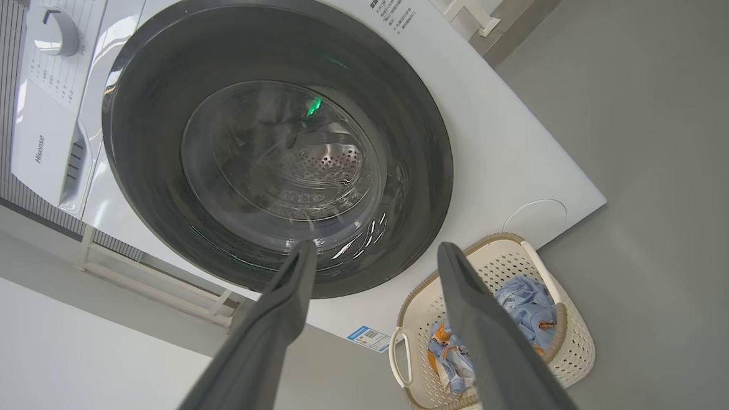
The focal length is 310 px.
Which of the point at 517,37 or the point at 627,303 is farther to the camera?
the point at 517,37

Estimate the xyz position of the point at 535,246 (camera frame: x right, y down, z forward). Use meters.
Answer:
(0.295, 0.071, 0.534)

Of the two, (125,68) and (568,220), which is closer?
(125,68)

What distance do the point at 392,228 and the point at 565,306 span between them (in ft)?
0.769

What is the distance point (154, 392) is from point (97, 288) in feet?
1.810

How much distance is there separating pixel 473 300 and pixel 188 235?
50.4 centimetres

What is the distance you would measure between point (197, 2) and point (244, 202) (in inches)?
11.82

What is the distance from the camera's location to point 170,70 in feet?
1.133

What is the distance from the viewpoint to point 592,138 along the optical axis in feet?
1.956

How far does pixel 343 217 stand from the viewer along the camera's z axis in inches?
20.78

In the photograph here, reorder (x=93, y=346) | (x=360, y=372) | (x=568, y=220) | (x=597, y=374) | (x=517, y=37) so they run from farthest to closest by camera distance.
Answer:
(x=93, y=346)
(x=517, y=37)
(x=360, y=372)
(x=568, y=220)
(x=597, y=374)

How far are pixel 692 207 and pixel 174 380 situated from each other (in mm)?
1830

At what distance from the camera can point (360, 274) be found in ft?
1.728

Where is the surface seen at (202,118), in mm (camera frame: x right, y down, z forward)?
(-216, -116, 414)

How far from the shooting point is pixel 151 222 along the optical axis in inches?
17.71

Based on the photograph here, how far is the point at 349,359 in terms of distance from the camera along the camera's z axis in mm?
846

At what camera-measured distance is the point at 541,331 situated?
1.289 ft

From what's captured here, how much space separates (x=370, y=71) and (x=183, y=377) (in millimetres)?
1674

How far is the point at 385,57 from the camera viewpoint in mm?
311

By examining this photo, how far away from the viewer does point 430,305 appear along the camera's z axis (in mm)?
586

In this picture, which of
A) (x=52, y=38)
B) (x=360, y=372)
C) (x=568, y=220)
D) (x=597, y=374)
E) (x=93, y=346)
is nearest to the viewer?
(x=52, y=38)

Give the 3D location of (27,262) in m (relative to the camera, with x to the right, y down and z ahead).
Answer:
(-1.482, 0.253, 1.321)

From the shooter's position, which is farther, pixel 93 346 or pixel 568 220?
pixel 93 346
